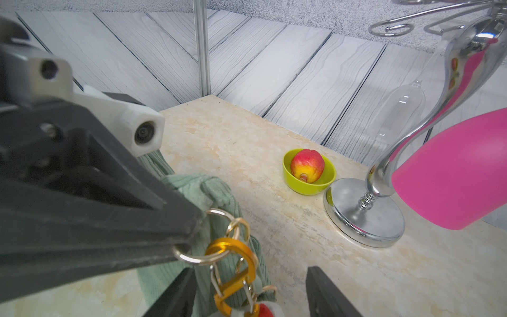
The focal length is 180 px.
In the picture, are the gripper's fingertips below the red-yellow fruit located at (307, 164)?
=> yes
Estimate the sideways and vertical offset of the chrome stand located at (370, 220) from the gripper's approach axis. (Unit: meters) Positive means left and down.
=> -0.212, 0.134
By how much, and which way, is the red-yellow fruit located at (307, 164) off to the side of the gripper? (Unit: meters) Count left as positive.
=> -0.107
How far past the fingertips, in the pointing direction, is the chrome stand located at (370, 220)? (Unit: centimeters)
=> 18.3
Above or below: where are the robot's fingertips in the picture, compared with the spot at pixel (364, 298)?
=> above
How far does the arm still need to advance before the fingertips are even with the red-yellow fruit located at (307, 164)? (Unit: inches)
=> 9.8
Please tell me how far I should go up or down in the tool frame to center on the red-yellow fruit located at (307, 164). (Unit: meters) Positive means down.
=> 0.063
